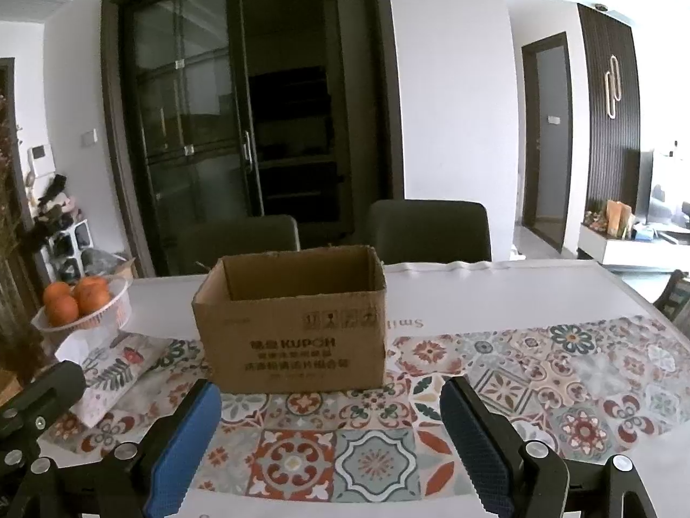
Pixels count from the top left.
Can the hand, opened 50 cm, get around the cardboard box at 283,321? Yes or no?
Yes
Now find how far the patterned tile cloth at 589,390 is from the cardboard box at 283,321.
Approximately 44.2 cm
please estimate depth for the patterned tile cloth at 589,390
Approximately 35.8 cm
